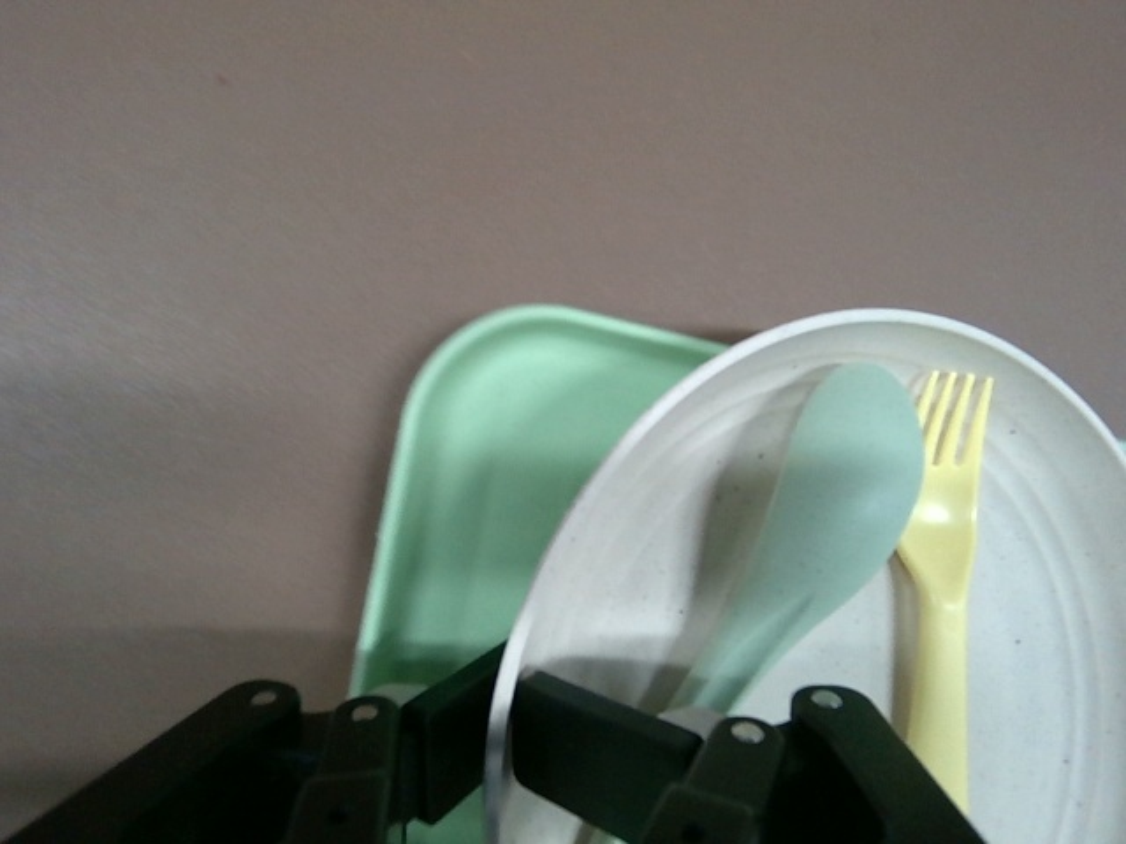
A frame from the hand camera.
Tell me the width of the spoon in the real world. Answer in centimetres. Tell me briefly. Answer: That'd be about 2.6 centimetres.
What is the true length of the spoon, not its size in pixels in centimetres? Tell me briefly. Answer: Maybe 7.1 centimetres.
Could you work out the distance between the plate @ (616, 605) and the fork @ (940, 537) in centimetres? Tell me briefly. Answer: Around 8.0 centimetres, point to point.
